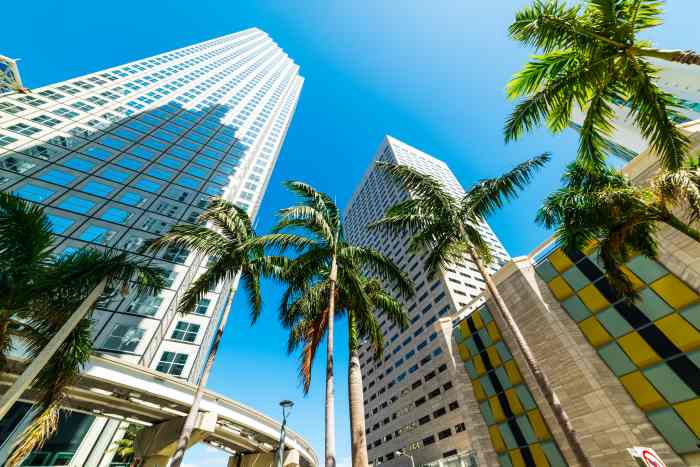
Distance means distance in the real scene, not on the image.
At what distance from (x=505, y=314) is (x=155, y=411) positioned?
1742 cm

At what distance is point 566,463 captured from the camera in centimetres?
1791

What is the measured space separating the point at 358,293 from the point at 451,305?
157 ft

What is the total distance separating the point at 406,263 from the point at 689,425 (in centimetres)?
5613

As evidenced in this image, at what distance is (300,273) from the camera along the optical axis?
11297mm

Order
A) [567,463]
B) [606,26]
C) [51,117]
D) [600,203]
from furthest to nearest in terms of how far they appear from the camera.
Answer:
1. [51,117]
2. [567,463]
3. [600,203]
4. [606,26]

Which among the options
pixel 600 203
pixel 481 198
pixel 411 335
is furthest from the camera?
pixel 411 335

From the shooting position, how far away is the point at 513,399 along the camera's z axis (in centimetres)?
2197

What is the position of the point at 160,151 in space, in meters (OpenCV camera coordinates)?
(-30.13, -13.04, 42.25)

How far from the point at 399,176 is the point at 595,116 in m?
6.84

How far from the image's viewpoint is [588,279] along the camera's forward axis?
1923 cm

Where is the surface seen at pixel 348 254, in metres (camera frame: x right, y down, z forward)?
(-0.06, 0.91, 11.45)

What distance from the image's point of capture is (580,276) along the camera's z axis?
1978cm

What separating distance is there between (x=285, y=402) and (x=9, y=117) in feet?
170

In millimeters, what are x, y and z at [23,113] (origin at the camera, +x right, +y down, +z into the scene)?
(-44275, -16273, 36031)

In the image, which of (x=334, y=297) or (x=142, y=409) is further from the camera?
(x=142, y=409)

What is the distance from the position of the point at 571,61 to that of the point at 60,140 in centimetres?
5300

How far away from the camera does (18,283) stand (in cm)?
689

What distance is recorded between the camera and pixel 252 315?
13.7 m

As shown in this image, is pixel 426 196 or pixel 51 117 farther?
pixel 51 117

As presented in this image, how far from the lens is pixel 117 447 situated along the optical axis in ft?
70.2

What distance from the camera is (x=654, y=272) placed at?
15.9 metres

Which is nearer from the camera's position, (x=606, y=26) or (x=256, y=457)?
(x=606, y=26)
